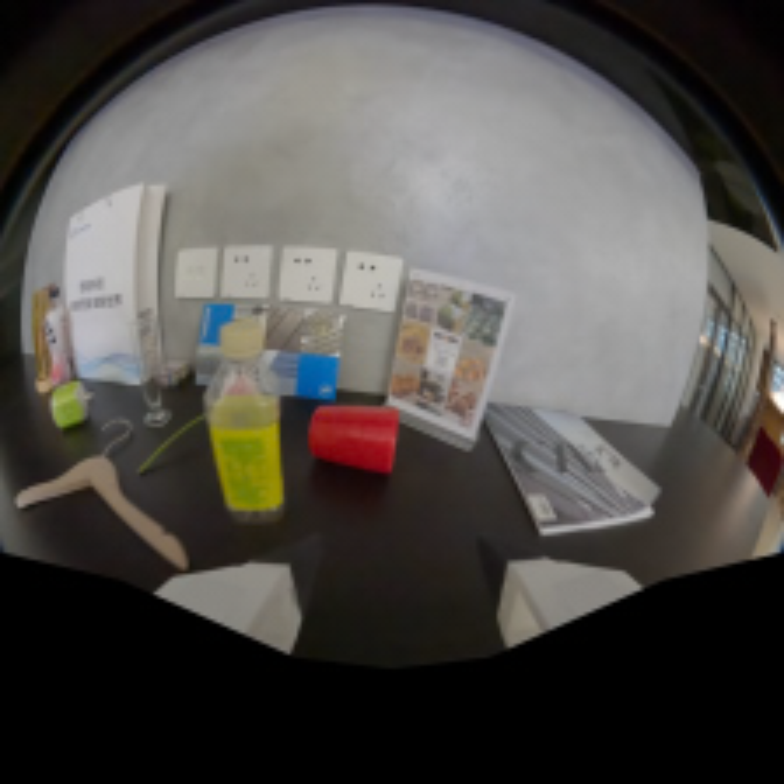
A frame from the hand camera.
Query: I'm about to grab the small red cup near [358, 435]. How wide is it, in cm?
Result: ~6.0cm
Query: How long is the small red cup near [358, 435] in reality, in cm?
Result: ~9.0cm
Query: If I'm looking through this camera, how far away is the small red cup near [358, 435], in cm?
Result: ~31.2cm
